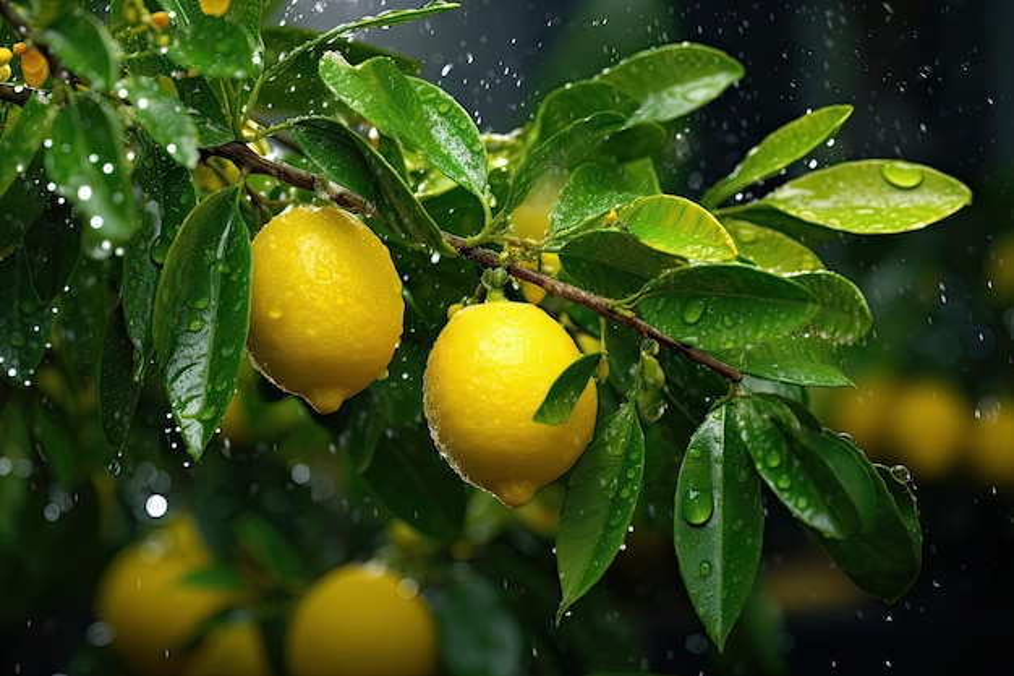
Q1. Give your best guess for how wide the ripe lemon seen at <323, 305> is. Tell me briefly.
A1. Close to 5.7cm.

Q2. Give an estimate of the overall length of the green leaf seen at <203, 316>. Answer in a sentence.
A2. I'd say 9.6cm.

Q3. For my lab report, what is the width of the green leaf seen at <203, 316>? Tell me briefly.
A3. Best guess: 3.3cm.

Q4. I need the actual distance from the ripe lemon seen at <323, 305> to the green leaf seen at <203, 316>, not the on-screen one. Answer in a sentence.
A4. It comes to 4.5cm.

